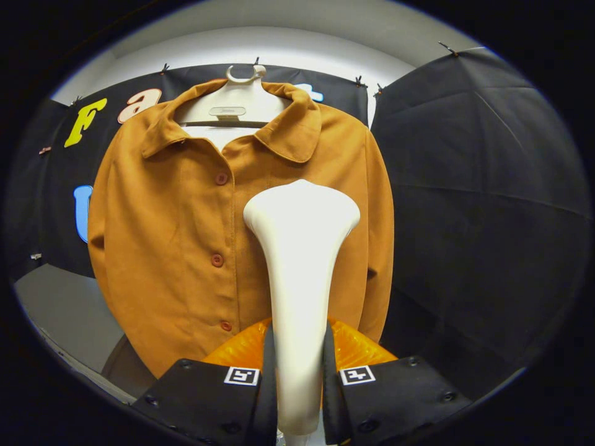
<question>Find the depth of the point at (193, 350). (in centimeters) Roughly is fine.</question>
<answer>Approx. 20 cm.</answer>
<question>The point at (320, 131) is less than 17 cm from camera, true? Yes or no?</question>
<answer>No.</answer>
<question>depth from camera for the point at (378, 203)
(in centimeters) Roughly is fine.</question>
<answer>Approx. 24 cm.</answer>
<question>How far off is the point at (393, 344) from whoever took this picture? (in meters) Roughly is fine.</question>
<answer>Approx. 0.50 m.</answer>
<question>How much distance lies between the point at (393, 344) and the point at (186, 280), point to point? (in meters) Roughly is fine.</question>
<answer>Approx. 0.66 m.</answer>
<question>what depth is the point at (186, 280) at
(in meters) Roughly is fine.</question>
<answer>Approx. 0.20 m.</answer>
